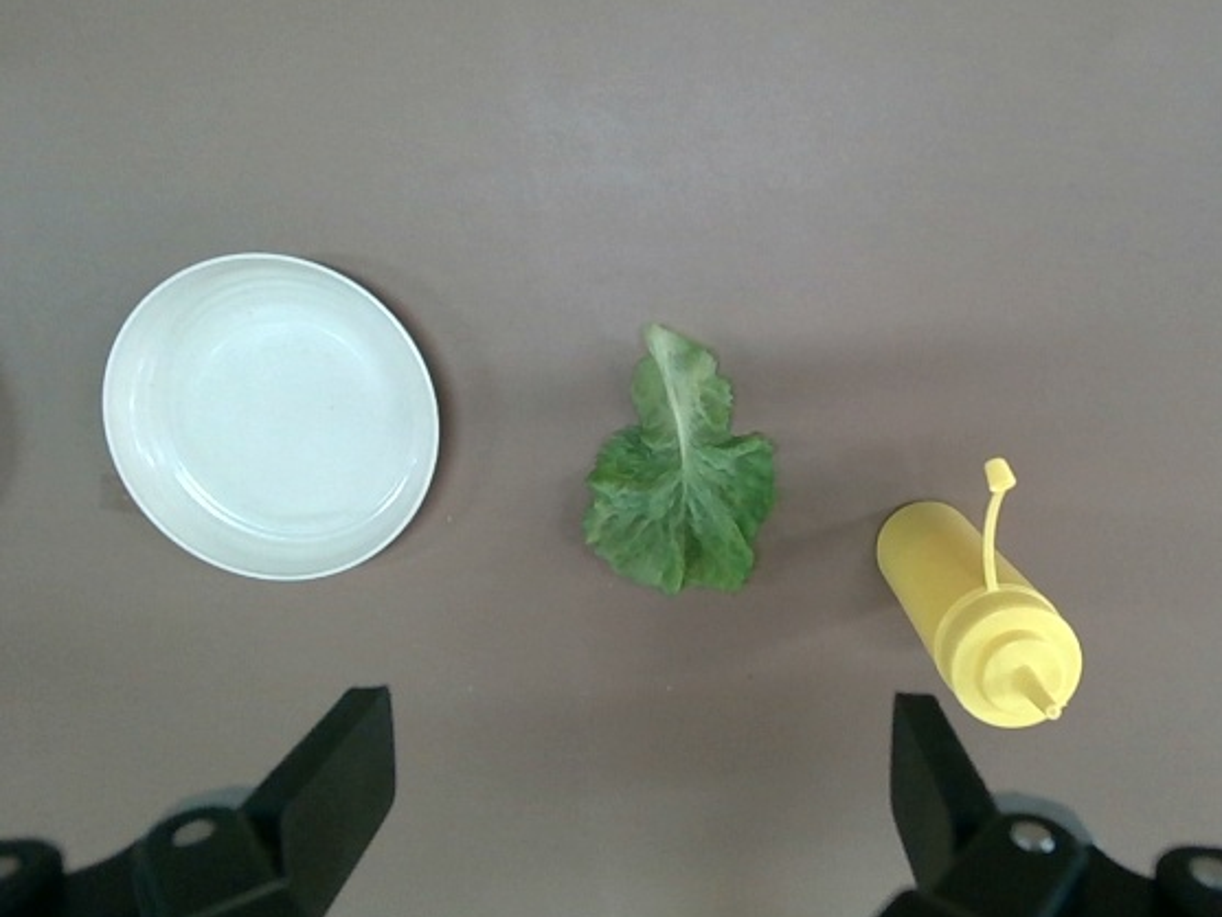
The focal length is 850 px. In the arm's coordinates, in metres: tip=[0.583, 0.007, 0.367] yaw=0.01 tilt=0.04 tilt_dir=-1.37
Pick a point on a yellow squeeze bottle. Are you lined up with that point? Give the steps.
Yellow squeeze bottle: at (1005, 652)
Going straight down, the gripper lands at: (679, 416)
Error right in the picture ≈ 0.148 m
Error up in the picture ≈ -0.084 m
Picture right, in the arm's axes = (cos(yaw), sin(yaw)) = (cos(0.01), sin(0.01)) = (1.000, 0.010)
Picture up, in the arm's axes = (-sin(yaw), cos(yaw)) = (-0.010, 1.000)
Move = error right * picture right + error up * picture up = 0.148 * (1.000, 0.010) + (-0.084) * (-0.010, 1.000) = (0.149, -0.083) m
Goal = tip + move = (0.583, 0.007) + (0.149, -0.083) = (0.732, -0.076) m
Distance to move = sqrt(0.149^2 + (-0.083)^2) = 0.171 m
Lined up (within 0.02 m)? 0.171 >= 0.02, so no
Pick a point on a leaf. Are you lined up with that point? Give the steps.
Leaf: at (681, 488)
Going straight down, the gripper lands at: (679, 416)
Error right in the picture ≈ 0.001 m
Error up in the picture ≈ -0.045 m
Picture right, in the arm's axes = (cos(yaw), sin(yaw)) = (cos(0.01), sin(0.01)) = (1.000, 0.010)
Picture up, in the arm's axes = (-sin(yaw), cos(yaw)) = (-0.010, 1.000)
Move = error right * picture right + error up * picture up = 0.001 * (1.000, 0.010) + (-0.045) * (-0.010, 1.000) = (0.001, -0.045) m
Goal = tip + move = (0.583, 0.007) + (0.001, -0.045) = (0.584, -0.038) m
Distance to move = sqrt(0.001^2 + (-0.045)^2) = 0.045 m
Lined up (within 0.02 m)? 0.045 >= 0.02, so no
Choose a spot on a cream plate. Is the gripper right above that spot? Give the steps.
Cream plate: at (270, 413)
Going straight down, the gripper lands at: (679, 416)
Error right in the picture ≈ -0.252 m
Error up in the picture ≈ 0.003 m
Picture right, in the arm's axes = (cos(yaw), sin(yaw)) = (cos(0.01), sin(0.01)) = (1.000, 0.010)
Picture up, in the arm's axes = (-sin(yaw), cos(yaw)) = (-0.010, 1.000)
Move = error right * picture right + error up * picture up = -0.252 * (1.000, 0.010) + 0.003 * (-0.010, 1.000) = (-0.252, 0.000) m
Goal = tip + move = (0.583, 0.007) + (-0.252, 0.000) = (0.331, 0.007) m
Distance to move = sqrt((-0.252)^2 + 0.000^2) = 0.252 m
Lined up (within 0.02 m)? 0.252 >= 0.02, so no
